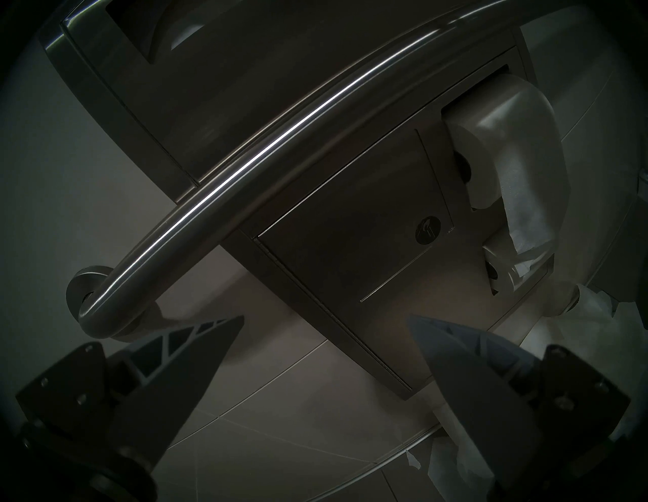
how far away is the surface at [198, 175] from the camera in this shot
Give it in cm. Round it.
20 cm
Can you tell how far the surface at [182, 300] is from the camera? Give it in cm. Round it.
25 cm
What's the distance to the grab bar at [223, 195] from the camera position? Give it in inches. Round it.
6 in
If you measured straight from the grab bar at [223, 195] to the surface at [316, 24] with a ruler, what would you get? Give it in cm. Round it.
16 cm
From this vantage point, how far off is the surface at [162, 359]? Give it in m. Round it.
0.07 m
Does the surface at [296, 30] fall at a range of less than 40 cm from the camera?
yep
